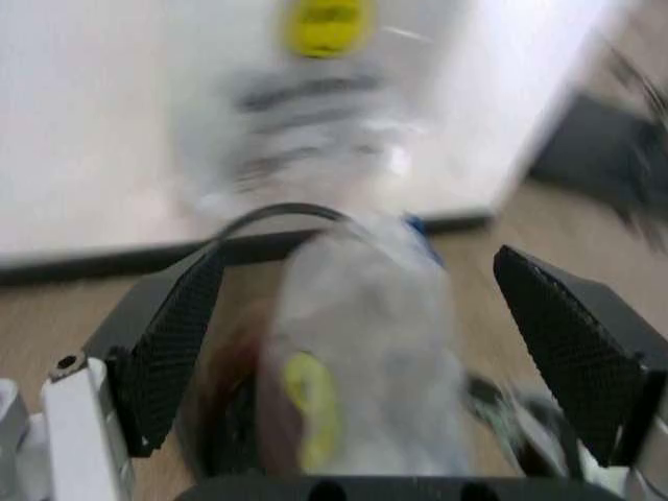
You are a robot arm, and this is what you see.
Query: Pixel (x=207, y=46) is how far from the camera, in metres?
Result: 0.303
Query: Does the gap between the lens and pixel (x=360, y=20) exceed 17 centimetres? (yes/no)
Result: Yes
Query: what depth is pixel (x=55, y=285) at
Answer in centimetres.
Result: 52.2
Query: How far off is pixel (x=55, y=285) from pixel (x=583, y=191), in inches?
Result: 50.9
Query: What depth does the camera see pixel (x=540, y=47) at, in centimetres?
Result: 54.4
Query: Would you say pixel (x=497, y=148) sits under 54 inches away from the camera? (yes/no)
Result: Yes
